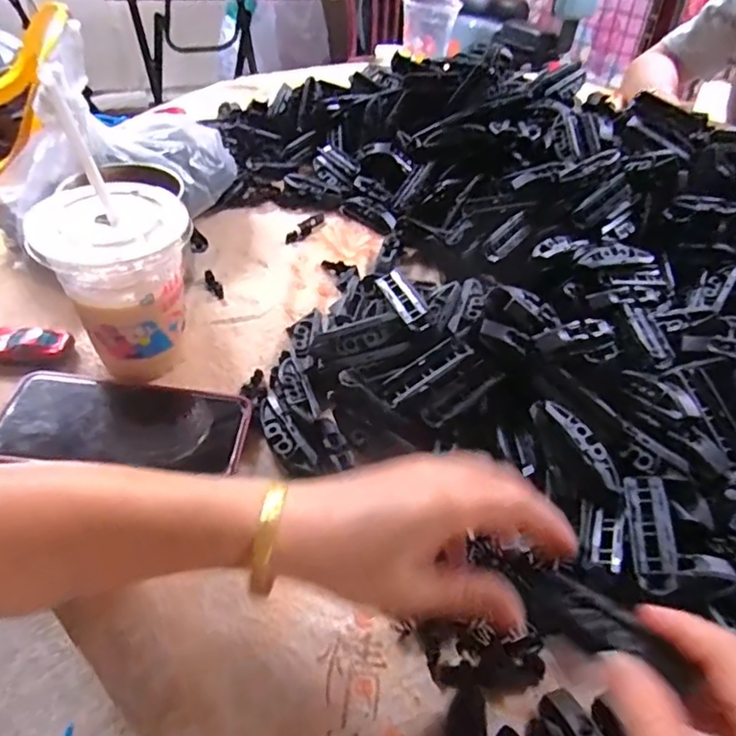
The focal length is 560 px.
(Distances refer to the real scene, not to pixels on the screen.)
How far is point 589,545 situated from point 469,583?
0.118m

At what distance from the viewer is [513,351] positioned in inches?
15.89

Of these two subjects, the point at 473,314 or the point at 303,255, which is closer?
the point at 473,314

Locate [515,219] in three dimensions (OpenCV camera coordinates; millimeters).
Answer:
(135, -136, 513)

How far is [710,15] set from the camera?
90.3cm

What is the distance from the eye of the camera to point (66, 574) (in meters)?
0.272

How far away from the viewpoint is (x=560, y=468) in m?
0.362

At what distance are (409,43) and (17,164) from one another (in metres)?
0.652

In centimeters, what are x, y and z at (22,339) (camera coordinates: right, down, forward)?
(-25.9, -2.1, 42.1)

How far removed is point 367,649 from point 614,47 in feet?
7.685

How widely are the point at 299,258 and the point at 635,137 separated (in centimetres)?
34.7

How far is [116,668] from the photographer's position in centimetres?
28.7

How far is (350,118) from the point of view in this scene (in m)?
0.670

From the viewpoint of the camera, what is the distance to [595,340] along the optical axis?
0.394m

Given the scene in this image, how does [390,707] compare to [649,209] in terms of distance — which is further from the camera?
[649,209]

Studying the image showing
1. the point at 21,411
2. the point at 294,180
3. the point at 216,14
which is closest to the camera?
the point at 21,411

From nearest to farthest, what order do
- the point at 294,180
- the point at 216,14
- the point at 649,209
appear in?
the point at 649,209, the point at 294,180, the point at 216,14

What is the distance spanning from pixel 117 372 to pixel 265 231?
0.230 m

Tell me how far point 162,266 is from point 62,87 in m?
0.218

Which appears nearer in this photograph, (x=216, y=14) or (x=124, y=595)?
(x=124, y=595)

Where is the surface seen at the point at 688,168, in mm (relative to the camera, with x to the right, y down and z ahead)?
(301, -188, 529)

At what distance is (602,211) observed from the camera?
0.511m

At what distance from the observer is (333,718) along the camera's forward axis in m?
0.283
